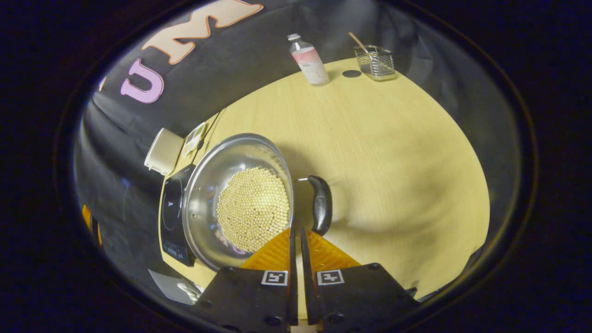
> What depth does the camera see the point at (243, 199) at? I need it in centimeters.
The depth is 27.5 centimeters.
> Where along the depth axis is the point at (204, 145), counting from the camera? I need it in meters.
That's 0.486 meters.
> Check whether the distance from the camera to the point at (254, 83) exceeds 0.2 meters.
yes
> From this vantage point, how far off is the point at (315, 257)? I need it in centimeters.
9.0 centimeters from the camera.
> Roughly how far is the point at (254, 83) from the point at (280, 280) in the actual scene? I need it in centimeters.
~60.4 centimeters
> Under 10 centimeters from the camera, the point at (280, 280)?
yes
